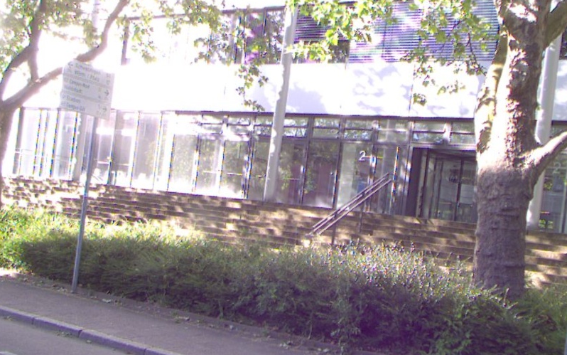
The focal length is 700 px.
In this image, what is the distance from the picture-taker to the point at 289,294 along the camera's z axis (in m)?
9.24

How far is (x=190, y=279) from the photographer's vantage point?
10.5 meters

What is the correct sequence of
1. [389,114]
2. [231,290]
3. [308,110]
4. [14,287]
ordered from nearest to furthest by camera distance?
[231,290]
[14,287]
[389,114]
[308,110]

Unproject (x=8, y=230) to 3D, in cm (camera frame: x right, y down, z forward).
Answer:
(-514, 96, 1311)

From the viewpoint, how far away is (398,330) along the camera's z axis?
8.52 m

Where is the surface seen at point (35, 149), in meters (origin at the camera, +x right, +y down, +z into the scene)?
(-11.40, -1.24, 32.42)

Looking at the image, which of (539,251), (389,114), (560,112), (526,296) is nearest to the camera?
(526,296)

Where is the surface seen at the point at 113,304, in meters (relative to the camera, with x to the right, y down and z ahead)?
(-2.63, 1.90, 10.70)

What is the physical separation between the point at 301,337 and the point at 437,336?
6.19ft

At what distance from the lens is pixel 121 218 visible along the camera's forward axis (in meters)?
20.5

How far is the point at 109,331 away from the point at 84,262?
3.31m

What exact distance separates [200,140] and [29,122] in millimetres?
10912

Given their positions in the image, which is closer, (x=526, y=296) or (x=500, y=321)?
(x=500, y=321)

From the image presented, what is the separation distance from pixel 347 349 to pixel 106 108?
18.3 feet

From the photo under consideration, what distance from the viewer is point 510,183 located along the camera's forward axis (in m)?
8.57

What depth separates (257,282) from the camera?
31.9 feet

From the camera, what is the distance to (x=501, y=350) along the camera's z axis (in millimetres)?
7868

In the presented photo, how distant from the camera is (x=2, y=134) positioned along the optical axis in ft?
46.8

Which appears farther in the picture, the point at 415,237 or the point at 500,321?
the point at 415,237

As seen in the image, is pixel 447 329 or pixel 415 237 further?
pixel 415 237

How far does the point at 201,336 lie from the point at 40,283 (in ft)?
14.0

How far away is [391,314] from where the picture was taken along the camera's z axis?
28.3 feet

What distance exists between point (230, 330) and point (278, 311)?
98 cm
